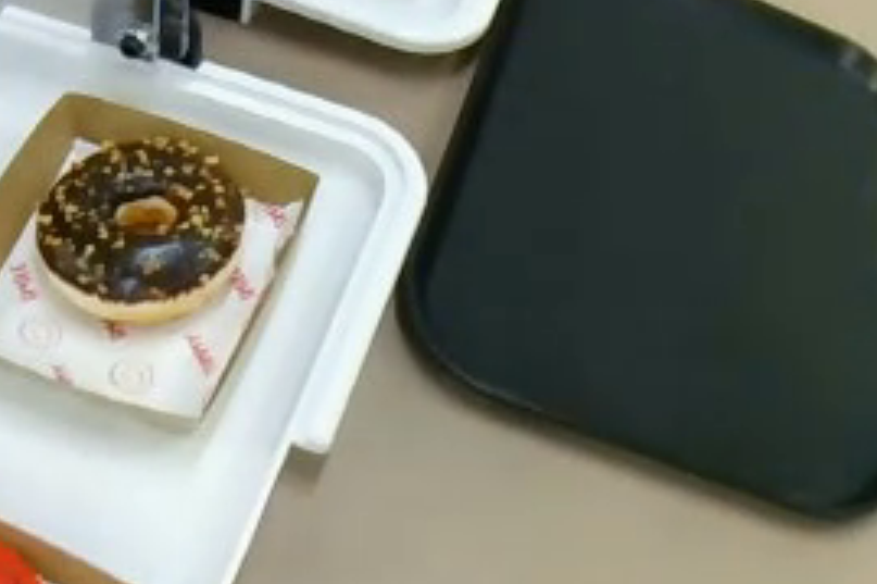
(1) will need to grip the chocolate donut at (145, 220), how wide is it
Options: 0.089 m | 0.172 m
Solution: 0.089 m
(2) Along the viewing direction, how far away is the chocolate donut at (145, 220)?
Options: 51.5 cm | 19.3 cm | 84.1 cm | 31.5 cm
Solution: 51.5 cm
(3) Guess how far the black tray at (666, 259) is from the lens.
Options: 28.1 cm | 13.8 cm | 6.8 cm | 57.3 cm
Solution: 57.3 cm
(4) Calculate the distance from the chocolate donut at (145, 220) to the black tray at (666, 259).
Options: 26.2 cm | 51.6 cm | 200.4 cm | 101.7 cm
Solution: 26.2 cm
